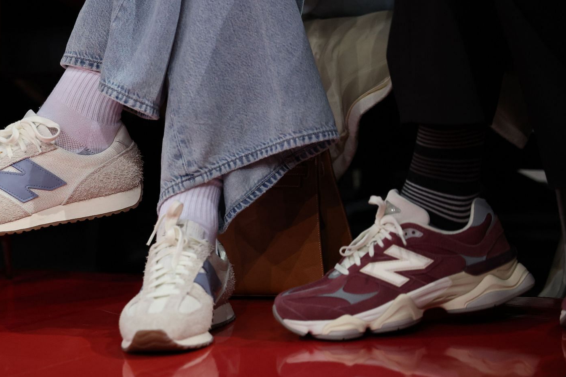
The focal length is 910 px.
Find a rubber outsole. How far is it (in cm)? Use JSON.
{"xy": [412, 311], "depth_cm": 94.8}
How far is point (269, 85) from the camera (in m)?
0.99
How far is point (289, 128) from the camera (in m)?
0.99
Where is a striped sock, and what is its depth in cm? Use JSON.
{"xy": [446, 173], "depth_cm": 97.4}
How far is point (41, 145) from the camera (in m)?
1.07
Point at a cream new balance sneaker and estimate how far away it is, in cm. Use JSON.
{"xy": [26, 185], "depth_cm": 105.3}
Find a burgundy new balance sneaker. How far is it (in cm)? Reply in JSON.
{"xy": [406, 273], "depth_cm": 95.1}
